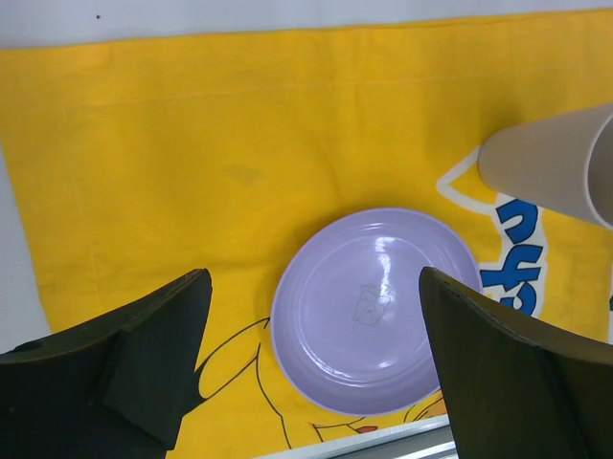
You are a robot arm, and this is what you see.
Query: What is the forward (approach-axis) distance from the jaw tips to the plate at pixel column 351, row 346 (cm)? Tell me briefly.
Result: 6.3cm.
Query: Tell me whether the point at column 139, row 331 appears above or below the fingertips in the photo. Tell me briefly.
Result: The point at column 139, row 331 appears below the fingertips in the photo.
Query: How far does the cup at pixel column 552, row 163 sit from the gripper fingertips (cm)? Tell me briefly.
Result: I estimate 20.2cm.
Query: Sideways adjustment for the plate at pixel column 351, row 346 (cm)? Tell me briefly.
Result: It's 3.7cm right.
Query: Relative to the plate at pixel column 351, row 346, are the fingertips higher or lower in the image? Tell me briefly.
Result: In the image, the fingertips appear higher than the plate at pixel column 351, row 346.
